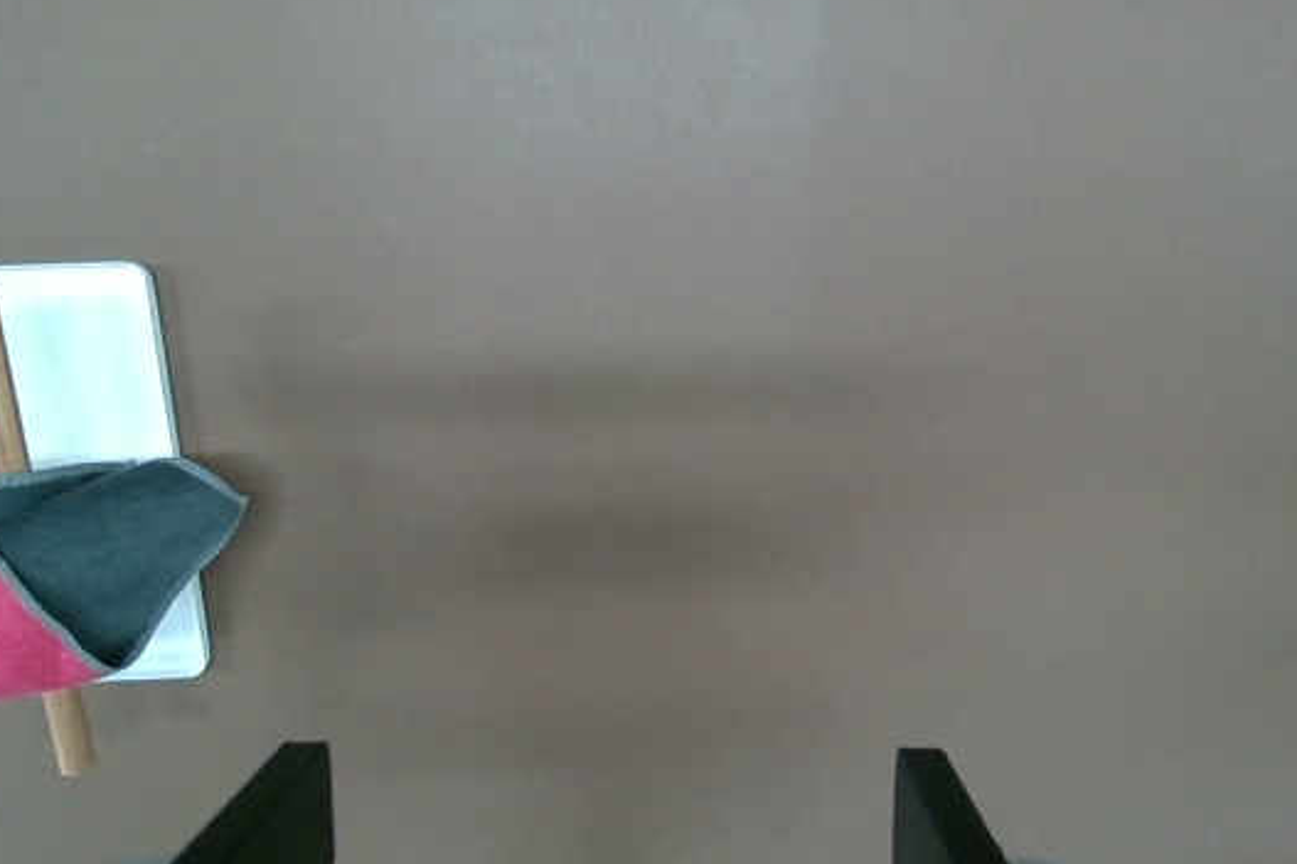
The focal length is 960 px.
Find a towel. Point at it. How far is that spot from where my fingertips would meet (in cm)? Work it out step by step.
Where the fingertips would meet: pixel (619, 765), depth ~ 16.4 cm
Towel: pixel (35, 579), depth ~ 41.9 cm
Ahead = object depth - fingertip depth = 41.9 - 16.4 = 25.5 cm
Right of the fingertips ~ -27.5 cm
Down from the fingertips ~ 1.5 cm
Total distance = sqrt(ahead**2 + right**2 + down**2) = sqrt(25.5**2 + (-27.5)**2 + 1.5**2) = 37.5 cm
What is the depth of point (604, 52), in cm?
48.9
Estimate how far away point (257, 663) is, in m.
0.556
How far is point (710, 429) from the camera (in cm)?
53.7
